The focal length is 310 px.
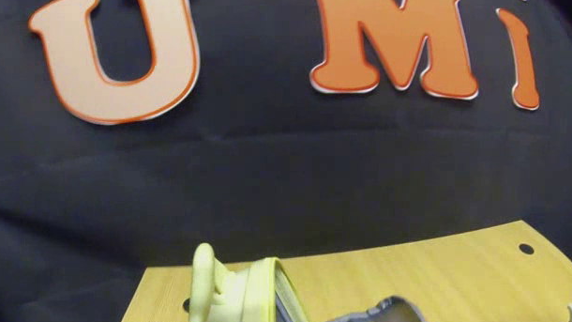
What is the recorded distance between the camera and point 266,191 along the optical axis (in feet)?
1.93

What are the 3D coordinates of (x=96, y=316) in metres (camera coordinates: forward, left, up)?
(0.535, 0.450, -0.436)

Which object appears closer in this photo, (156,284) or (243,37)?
(243,37)

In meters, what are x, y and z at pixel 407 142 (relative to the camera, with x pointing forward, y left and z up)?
(0.588, -0.254, 0.053)

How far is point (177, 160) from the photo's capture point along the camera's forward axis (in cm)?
53.9

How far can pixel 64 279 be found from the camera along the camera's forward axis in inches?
20.19

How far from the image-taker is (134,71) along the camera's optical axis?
462mm

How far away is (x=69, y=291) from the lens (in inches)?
20.26

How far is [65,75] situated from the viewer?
0.43 meters

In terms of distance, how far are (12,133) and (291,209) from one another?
1.997 feet

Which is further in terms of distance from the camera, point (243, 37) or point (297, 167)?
point (297, 167)

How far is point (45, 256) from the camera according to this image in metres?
0.49

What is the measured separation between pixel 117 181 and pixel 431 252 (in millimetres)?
763

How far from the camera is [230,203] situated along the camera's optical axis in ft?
1.94

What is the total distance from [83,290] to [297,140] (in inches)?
24.99

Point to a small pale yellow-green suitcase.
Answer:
[256,311]

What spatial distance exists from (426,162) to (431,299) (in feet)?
1.03
